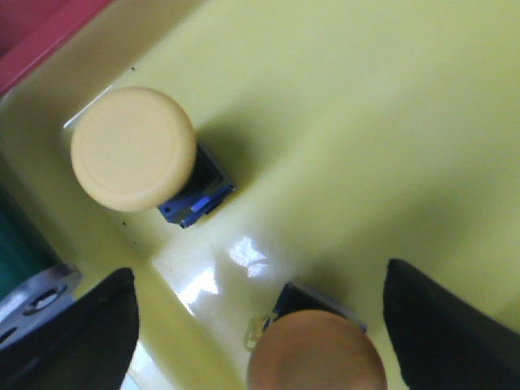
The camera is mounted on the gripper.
Are you pointing at the smooth yellow plastic button at x=134, y=146 closely enough that the miss is under 30 millimeters?
No.
Forward gap along the tool axis between gripper tips and the smooth yellow plastic button at x=134, y=146?
21 millimeters.
